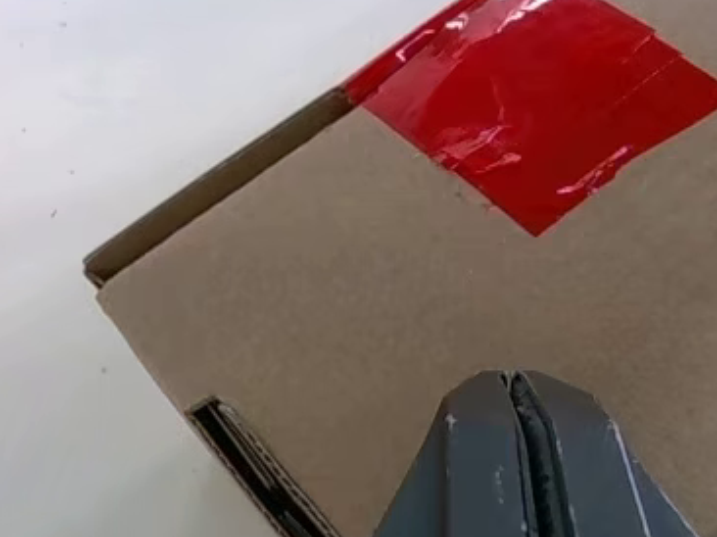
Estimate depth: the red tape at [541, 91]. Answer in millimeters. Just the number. 133
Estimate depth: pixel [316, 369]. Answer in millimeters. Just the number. 111
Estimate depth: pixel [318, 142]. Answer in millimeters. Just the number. 135
